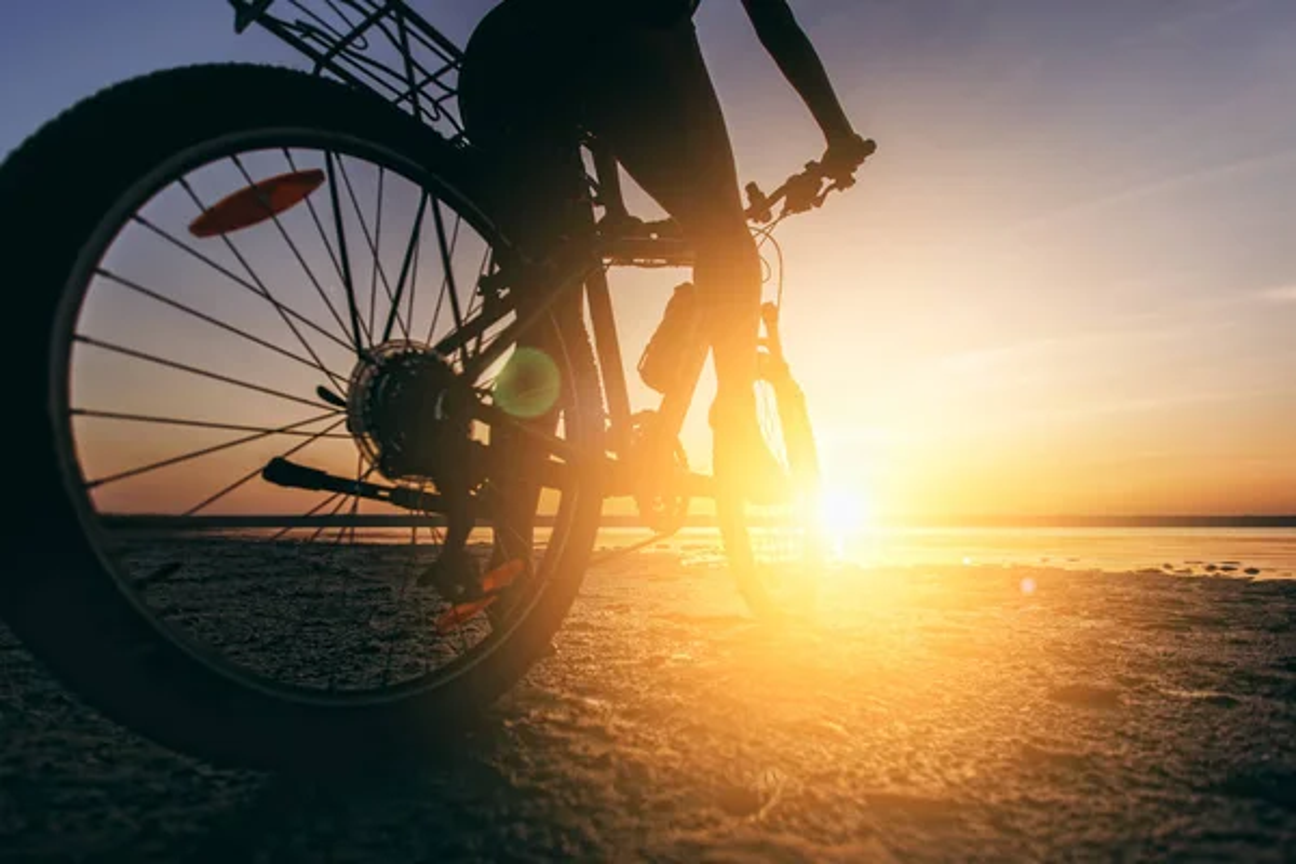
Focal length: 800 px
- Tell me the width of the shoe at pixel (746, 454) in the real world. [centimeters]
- 9.7 cm
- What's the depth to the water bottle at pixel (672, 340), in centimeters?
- 127.2 cm
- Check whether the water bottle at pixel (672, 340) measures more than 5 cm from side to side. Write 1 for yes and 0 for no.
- 1
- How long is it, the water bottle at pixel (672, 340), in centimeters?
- 17.7 cm
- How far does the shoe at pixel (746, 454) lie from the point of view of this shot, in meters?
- 1.295 m
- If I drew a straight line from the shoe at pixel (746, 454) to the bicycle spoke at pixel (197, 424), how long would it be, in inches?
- 32.1 in
